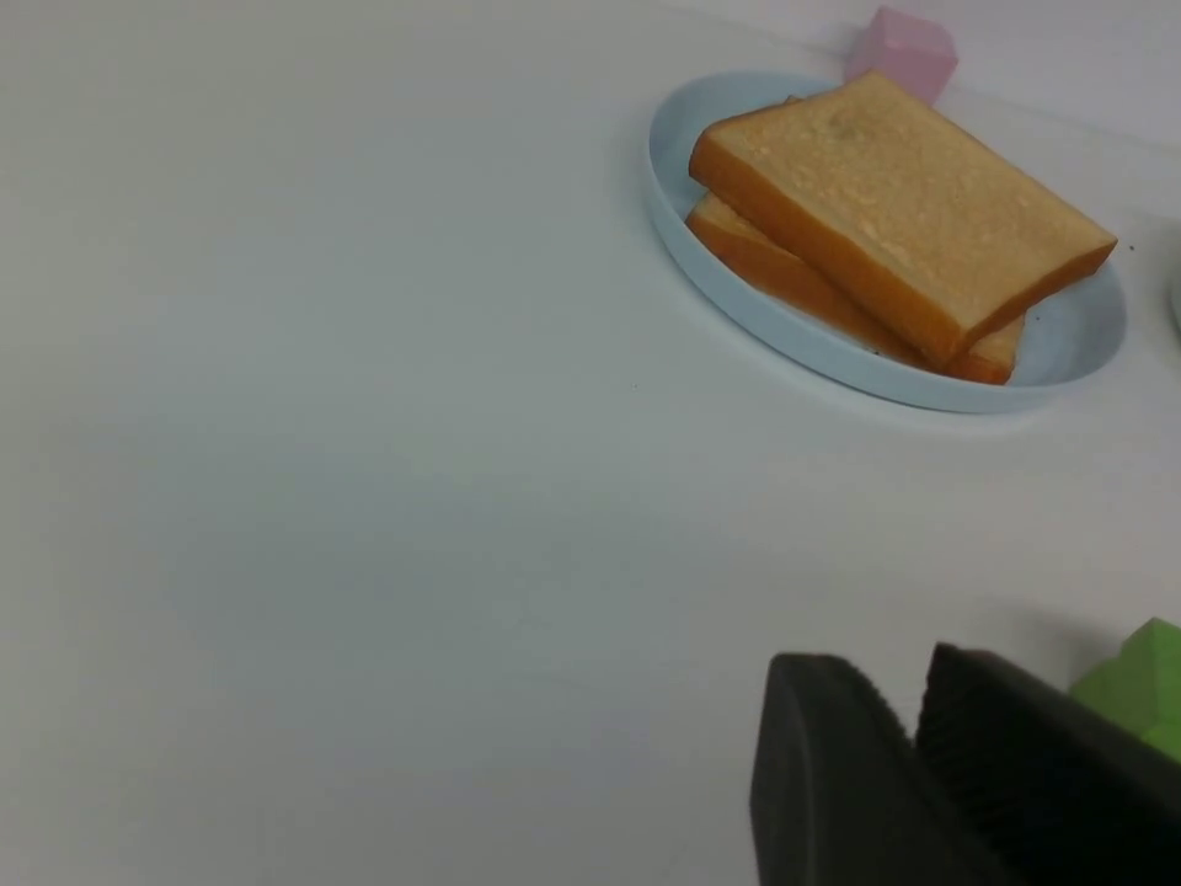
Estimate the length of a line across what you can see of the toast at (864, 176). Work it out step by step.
Actual size ≈ 11.4 cm
Opposite edges: (774, 106), (1030, 306)
Apparent size = √((1030 − 774)² + (306 − 106)²) = 325 px
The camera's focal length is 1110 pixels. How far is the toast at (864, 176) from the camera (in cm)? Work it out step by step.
Depth = focal length × actual size / apparent size = 1110 × 11.4 / 325 = 38.9 cm
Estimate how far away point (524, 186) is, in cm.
40.2
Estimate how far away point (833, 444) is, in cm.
34.5
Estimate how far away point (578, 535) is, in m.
0.293
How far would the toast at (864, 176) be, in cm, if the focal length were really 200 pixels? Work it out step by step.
Depth = focal length × actual size / apparent size = 200 × 11.4 / 325 = 7.0 cm
